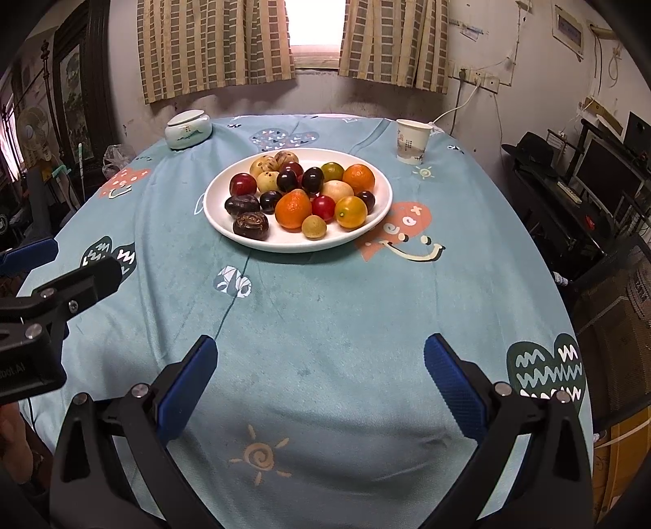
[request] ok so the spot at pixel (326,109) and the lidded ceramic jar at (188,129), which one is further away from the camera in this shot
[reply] spot at pixel (326,109)
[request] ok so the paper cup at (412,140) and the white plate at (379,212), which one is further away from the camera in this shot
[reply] paper cup
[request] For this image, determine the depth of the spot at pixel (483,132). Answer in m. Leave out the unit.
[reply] 0.937
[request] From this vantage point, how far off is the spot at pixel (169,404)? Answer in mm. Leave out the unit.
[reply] 61
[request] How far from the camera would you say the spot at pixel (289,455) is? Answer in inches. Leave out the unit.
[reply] 5.6
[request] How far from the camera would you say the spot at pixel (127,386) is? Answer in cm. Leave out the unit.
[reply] 16.0
